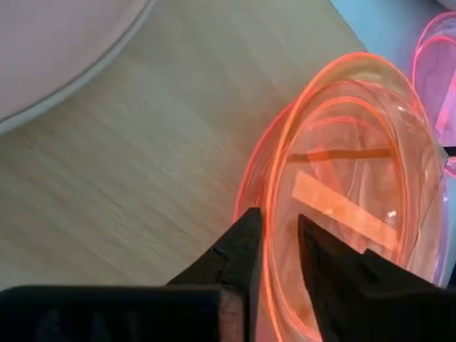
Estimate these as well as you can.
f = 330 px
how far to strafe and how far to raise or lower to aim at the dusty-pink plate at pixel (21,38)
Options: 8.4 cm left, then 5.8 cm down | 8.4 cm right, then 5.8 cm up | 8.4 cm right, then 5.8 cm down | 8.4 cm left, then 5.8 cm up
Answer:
8.4 cm left, then 5.8 cm up
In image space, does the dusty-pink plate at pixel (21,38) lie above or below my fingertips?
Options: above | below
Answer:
above
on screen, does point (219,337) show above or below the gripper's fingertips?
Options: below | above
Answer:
below
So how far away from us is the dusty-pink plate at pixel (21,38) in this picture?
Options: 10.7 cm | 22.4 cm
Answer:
10.7 cm
